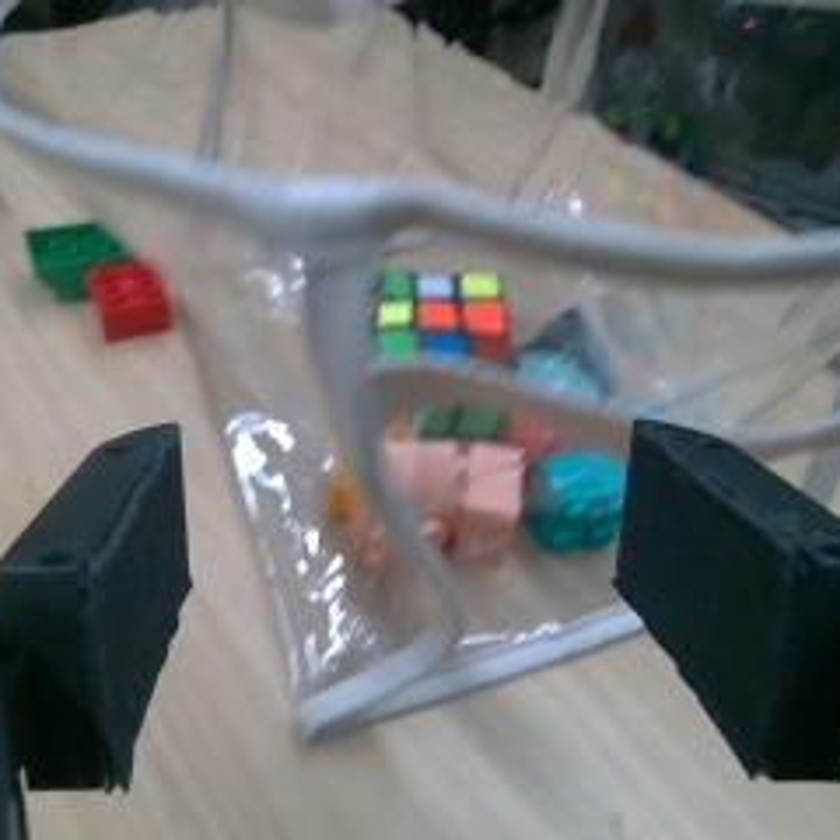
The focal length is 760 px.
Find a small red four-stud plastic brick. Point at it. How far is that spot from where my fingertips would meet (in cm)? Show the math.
Where the fingertips would meet: pixel (401, 464), depth ~ 11.2 cm
Small red four-stud plastic brick: pixel (127, 295), depth ~ 34.2 cm
Forward = object depth - fingertip depth = 34.2 - 11.2 = 23.0 cm
Right of the fingertips ~ -10.5 cm
Down from the fingertips ~ -6.2 cm
Straight-line distance = sqrt(forward**2 + right**2 + down**2) = sqrt(23.0**2 + (-10.5)**2 + (-6.2)**2) = 26.0 cm
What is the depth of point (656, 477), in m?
0.09
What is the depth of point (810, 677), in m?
0.07
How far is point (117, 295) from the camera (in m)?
0.34
